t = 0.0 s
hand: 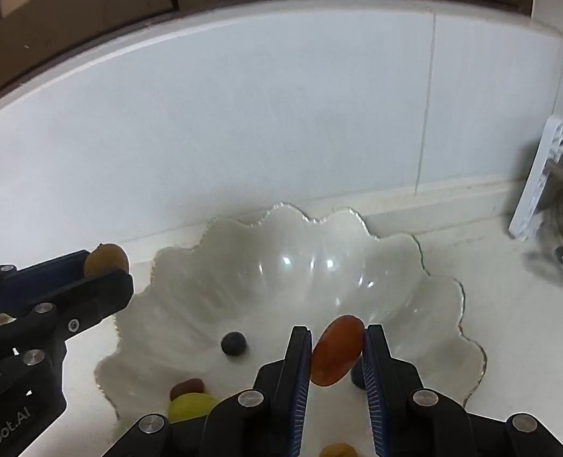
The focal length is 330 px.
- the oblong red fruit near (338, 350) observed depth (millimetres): 113
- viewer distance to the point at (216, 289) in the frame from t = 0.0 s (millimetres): 308
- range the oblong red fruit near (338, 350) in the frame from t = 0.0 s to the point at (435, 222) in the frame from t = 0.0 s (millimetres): 296
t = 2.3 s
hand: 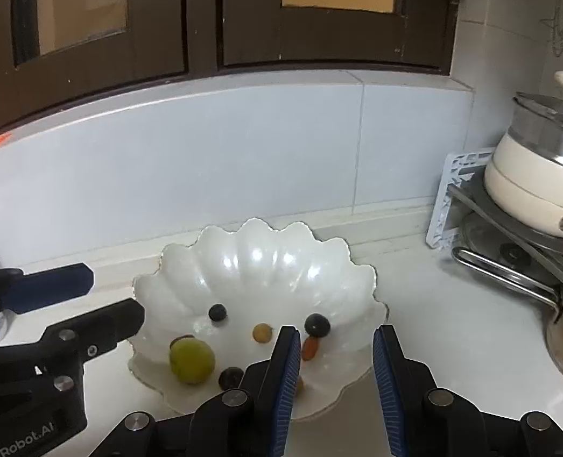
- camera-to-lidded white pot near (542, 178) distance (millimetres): 279
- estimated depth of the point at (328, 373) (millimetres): 308
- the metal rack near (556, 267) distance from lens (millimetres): 261
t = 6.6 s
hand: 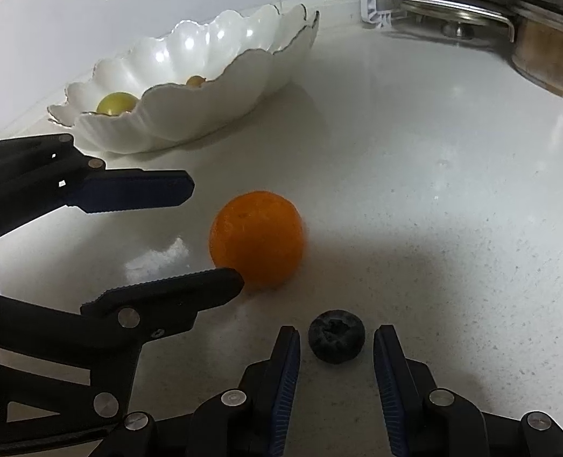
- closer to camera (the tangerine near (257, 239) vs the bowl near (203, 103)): tangerine
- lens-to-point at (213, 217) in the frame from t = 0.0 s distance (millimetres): 332
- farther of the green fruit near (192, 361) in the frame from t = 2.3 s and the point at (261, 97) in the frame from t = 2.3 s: point at (261, 97) in the frame from t = 2.3 s
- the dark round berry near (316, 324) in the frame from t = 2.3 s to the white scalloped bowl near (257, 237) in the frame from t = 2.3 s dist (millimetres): 149
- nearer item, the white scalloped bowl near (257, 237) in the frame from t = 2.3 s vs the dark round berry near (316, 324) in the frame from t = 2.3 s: dark round berry
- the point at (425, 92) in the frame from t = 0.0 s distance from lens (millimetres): 267
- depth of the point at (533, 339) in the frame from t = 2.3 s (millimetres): 326
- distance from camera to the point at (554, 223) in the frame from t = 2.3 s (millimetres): 277
